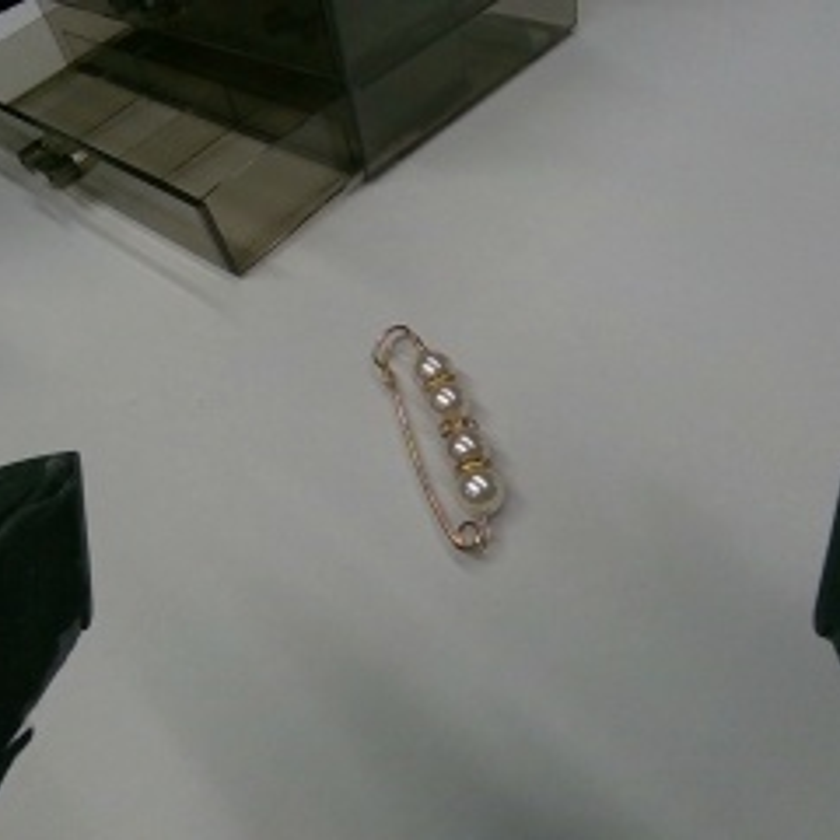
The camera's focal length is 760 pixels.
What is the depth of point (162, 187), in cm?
25.4
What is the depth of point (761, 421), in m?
0.179
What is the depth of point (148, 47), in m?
0.351
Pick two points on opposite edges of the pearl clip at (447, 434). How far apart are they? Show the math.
Real size ≈ 1.9 cm
Edge pixels: (406, 452), (473, 423)
Size in pixels = √((473 - 406)² + (452 - 423)²) = 73 px
